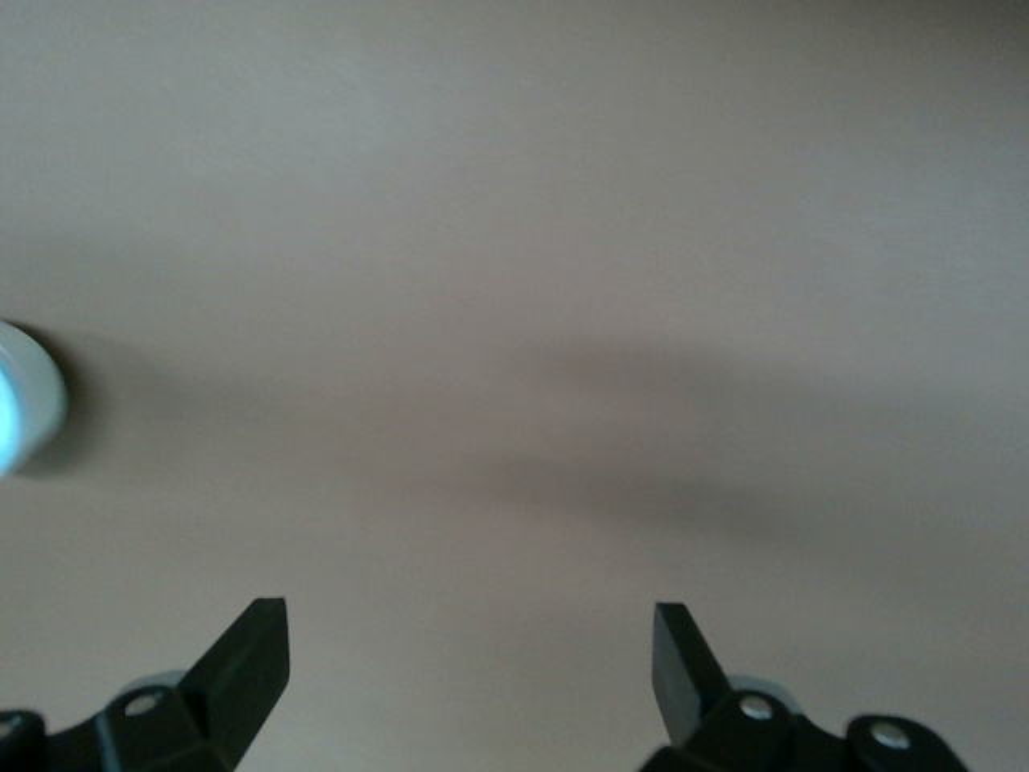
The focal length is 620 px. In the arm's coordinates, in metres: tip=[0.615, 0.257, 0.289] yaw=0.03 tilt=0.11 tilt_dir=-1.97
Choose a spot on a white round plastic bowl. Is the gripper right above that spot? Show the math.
White round plastic bowl: pixel (34, 401)
Spot straight below the gripper: (518, 383)
Gap right in the image ~ -0.329 m
Gap up in the image ~ -0.002 m
Image right, in the arm's axes = (cos(yaw), sin(yaw)) = (cos(0.03), sin(0.03)) = (1.000, 0.030)
Image up, in the arm's axes = (-sin(yaw), cos(yaw)) = (-0.030, 1.000)
Move = gap right * image right + gap up * image up = -0.329 * (1.000, 0.030) + (-0.002) * (-0.030, 1.000) = (-0.329, -0.012) m
Target = tip + move = (0.615, 0.257) + (-0.329, -0.012) = (0.286, 0.245) m
Length of the move = sqrt((-0.329)**2 + (-0.012)**2) = 0.329 m
Lined up (within 0.02 m)? 0.329 >= 0.02, so no
